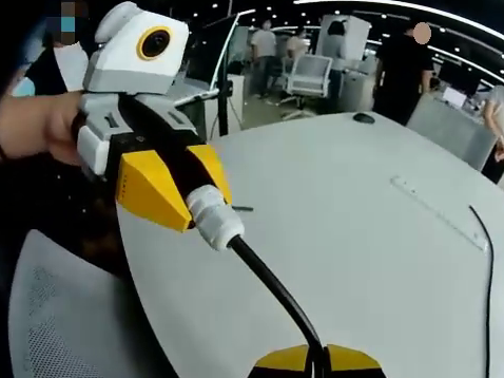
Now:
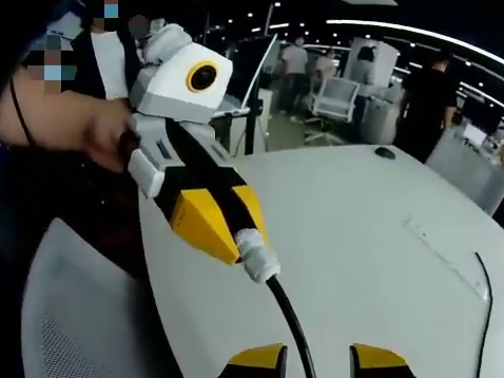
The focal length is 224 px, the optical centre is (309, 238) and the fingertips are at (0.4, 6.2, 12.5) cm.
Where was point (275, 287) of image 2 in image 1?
[242, 250]
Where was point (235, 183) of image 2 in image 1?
[191, 142]
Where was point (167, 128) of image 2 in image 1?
[119, 102]
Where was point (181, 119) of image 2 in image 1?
[136, 92]
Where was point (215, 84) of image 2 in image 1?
[169, 50]
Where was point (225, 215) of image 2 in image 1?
[173, 175]
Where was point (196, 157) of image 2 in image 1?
[148, 124]
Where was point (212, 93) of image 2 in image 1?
[167, 59]
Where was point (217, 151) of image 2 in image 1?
[175, 117]
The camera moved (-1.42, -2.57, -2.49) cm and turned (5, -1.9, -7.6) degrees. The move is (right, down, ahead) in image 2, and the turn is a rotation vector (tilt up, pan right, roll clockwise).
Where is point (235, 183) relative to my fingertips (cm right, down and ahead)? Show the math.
In image 1: (191, 142)
Lens distortion: too large to triangulate
Estimated depth ≈ 14.8 cm
Right of the camera ≈ -5.2 cm
Down from the camera ≈ -3.9 cm
From the fingertips = (right, down, depth) - fingertips = (-5.2, -3.9, 14.8) - (0.4, 6.2, 12.5) = (-5.6, -10.1, 2.3) cm
If I closed now, would that point be between the fingertips? no
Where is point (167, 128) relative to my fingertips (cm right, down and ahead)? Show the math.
In image 1: (119, 102)
Lens distortion: too large to triangulate
Estimated depth ≈ 13.4 cm
Right of the camera ≈ -11.3 cm
Down from the camera ≈ -8.7 cm
From the fingertips = (right, down, depth) - fingertips = (-11.3, -8.7, 13.4) - (0.4, 6.2, 12.5) = (-11.7, -14.9, 0.9) cm
If I closed now, would that point be between the fingertips? no
